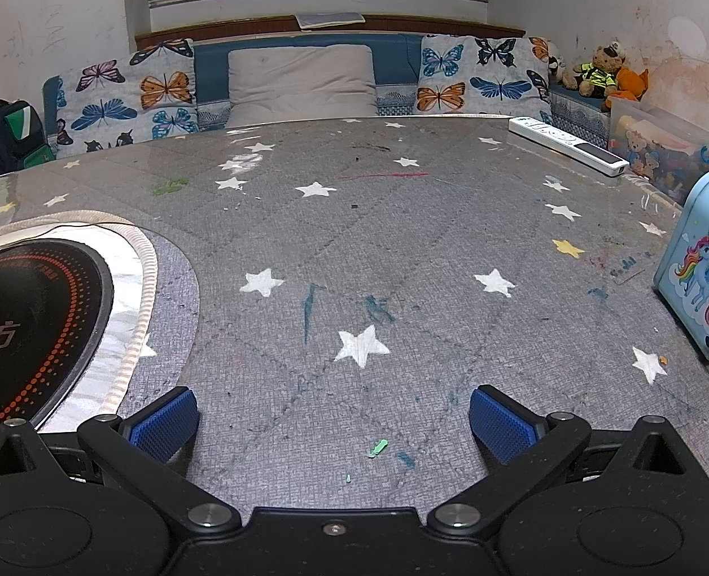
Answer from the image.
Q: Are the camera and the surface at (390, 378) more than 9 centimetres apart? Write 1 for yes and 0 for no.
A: 1
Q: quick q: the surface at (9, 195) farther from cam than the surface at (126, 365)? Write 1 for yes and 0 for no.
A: 1
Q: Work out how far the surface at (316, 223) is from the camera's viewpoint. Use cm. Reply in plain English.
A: The surface at (316, 223) is at a depth of 28.3 centimetres.
